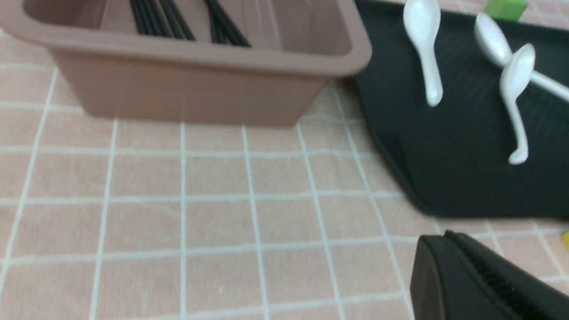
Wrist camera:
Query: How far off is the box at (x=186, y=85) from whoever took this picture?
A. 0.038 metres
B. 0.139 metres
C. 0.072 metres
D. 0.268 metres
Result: D.
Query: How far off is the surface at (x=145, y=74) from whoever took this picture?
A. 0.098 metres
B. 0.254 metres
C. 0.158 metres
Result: B.
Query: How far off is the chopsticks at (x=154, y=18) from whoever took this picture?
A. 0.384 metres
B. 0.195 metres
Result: A.
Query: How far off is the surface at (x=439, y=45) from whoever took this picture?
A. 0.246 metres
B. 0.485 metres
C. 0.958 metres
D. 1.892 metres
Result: B.
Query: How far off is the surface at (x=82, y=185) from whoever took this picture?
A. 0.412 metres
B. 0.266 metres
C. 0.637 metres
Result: B.
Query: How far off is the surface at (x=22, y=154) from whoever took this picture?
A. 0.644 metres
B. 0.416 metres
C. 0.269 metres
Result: C.
